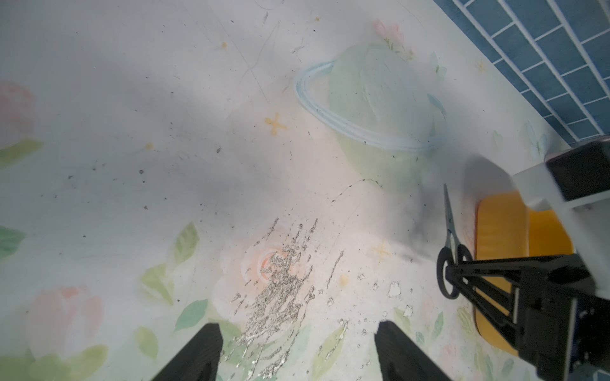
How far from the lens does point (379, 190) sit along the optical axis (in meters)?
0.27

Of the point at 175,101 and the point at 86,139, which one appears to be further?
the point at 175,101

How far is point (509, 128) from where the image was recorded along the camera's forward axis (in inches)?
17.40

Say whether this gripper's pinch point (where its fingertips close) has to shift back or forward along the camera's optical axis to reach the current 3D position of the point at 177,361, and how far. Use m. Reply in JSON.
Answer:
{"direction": "back", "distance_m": 0.026}

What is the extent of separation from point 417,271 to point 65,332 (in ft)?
1.12

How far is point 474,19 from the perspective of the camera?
401 millimetres

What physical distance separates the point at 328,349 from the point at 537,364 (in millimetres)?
151

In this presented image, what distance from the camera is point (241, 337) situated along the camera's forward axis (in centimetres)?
18.2

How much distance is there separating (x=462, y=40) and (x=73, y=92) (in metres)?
0.56

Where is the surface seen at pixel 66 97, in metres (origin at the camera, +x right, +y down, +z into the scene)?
(-0.163, -0.069, 0.150)

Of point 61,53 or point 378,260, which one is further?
point 378,260

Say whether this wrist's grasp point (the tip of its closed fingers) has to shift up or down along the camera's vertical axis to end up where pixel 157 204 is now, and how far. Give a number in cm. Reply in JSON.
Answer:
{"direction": "up", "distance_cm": 4.9}

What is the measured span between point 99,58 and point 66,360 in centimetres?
19.8

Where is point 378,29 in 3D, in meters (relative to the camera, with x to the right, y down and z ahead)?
(0.111, -0.226, 0.296)

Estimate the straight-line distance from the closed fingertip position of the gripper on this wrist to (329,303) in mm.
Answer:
138

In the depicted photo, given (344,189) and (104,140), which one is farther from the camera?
(344,189)

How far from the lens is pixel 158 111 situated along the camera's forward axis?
0.17 metres

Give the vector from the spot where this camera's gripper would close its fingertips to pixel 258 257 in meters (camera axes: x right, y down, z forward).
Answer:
(-0.037, -0.004, 0.100)

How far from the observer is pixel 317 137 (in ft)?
0.77

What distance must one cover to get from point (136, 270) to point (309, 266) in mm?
143

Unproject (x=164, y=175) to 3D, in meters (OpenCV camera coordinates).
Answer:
(-0.106, -0.020, 0.170)

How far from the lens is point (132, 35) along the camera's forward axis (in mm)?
171

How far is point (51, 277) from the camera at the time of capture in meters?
0.14

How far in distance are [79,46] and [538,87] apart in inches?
31.84

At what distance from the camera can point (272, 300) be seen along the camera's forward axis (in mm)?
197

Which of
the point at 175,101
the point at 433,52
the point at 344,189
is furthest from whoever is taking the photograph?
the point at 433,52

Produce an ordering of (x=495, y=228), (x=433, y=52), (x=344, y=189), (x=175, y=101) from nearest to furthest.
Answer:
(x=175, y=101), (x=344, y=189), (x=495, y=228), (x=433, y=52)
